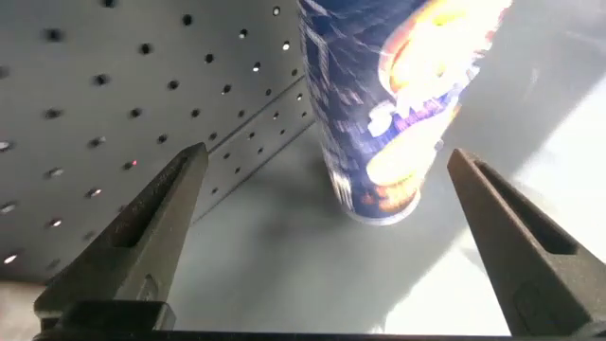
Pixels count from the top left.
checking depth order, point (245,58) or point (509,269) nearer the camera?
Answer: point (509,269)
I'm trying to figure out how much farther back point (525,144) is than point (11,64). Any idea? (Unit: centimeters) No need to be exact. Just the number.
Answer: 14
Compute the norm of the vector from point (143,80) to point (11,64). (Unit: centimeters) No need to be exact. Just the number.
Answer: 5
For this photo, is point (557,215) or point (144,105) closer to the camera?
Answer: point (144,105)
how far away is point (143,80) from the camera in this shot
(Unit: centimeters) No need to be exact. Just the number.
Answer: 15
